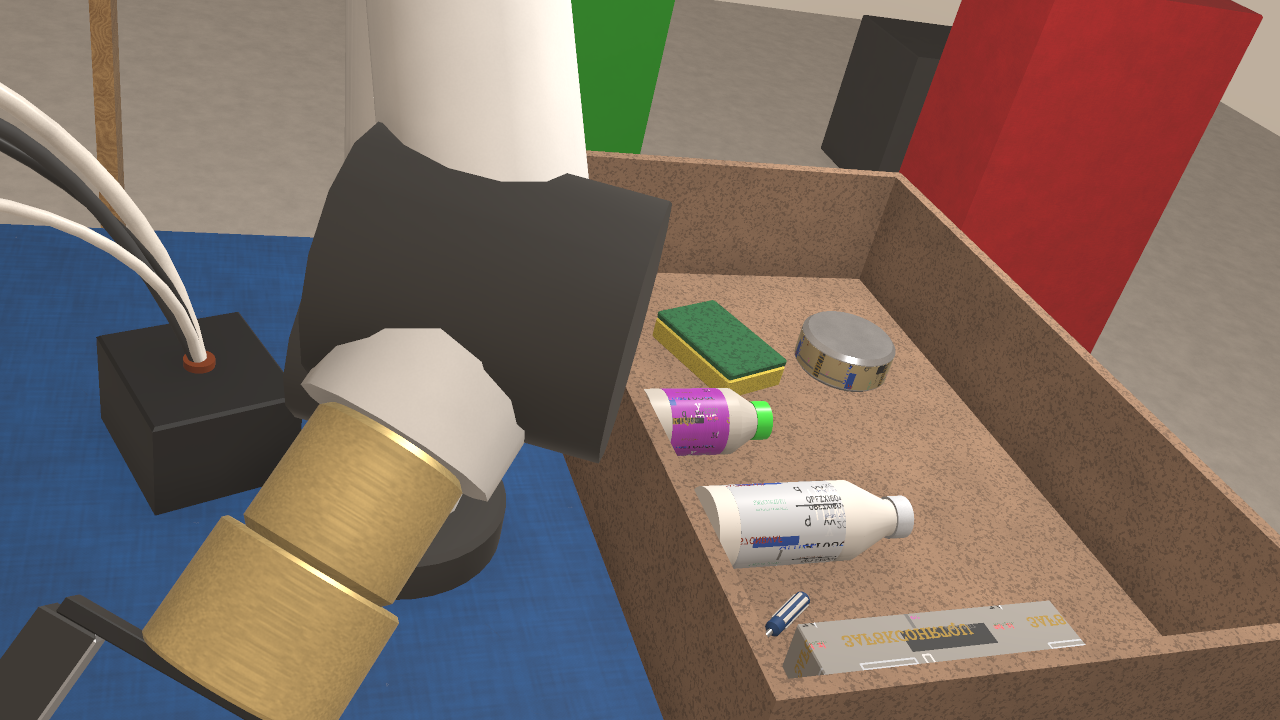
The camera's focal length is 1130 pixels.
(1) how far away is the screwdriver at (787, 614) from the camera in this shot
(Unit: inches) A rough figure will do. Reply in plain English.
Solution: Along the camera's viewing axis, the screwdriver at (787, 614) is 29 inches out.
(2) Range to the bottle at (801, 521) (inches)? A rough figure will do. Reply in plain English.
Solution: The depth at the bottle at (801, 521) is 30 inches.
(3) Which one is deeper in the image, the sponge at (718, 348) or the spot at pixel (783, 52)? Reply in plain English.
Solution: From the camera's viewpoint, the farther of the spot at pixel (783, 52) and the sponge at (718, 348) is the spot at pixel (783, 52).
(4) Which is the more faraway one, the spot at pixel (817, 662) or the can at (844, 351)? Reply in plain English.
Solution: Given the spot at pixel (817, 662) and the can at (844, 351), the farther one from the lens is the can at (844, 351).
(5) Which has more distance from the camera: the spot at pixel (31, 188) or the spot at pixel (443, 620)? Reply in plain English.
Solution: For the spot at pixel (443, 620) versus the spot at pixel (31, 188), the deeper object is the spot at pixel (31, 188).
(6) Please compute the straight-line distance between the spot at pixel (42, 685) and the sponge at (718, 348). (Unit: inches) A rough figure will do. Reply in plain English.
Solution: The 3D distance between the spot at pixel (42, 685) and the sponge at (718, 348) comes to 26 inches.
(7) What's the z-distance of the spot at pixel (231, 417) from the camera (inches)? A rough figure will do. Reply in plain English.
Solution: In this image, the depth of the spot at pixel (231, 417) is roughly 27 inches.
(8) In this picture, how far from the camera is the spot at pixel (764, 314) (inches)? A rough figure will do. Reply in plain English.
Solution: Relative to the camera, the spot at pixel (764, 314) sits at a depth of 42 inches.
